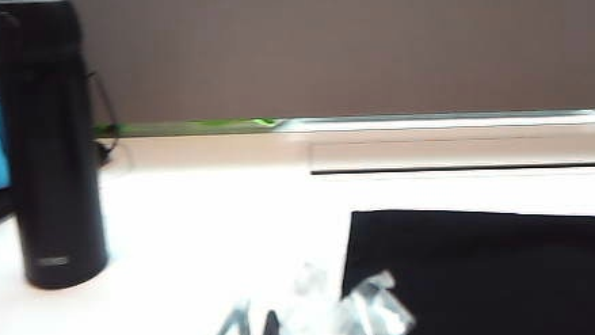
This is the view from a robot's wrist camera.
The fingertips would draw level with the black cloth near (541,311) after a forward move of 23 cm.
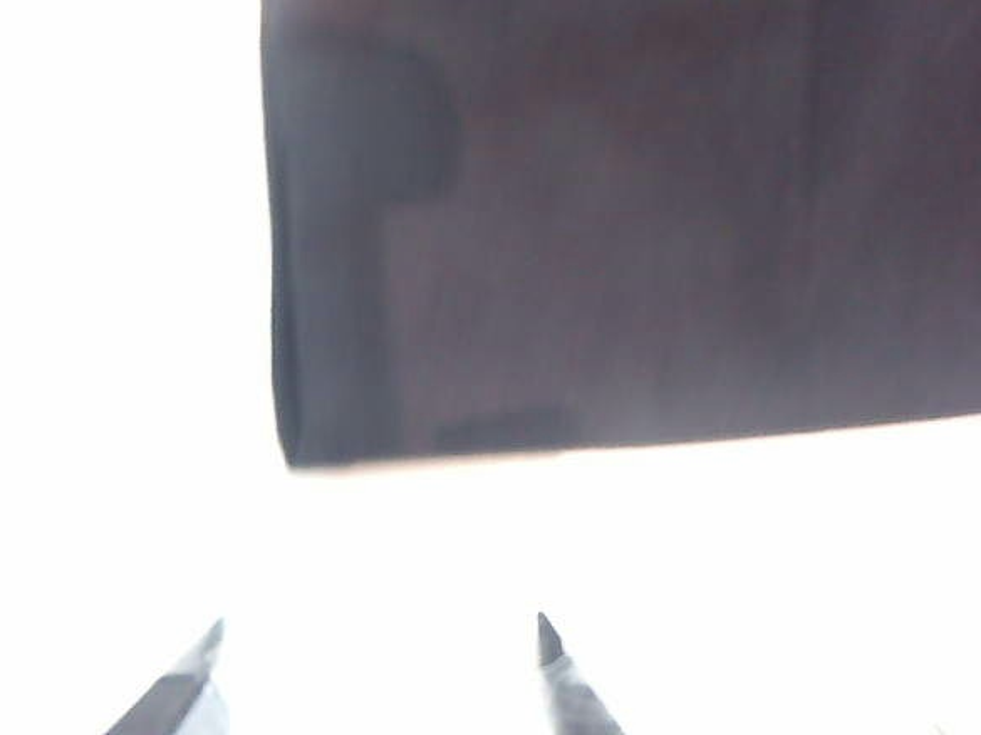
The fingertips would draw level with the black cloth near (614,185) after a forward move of 10 cm.
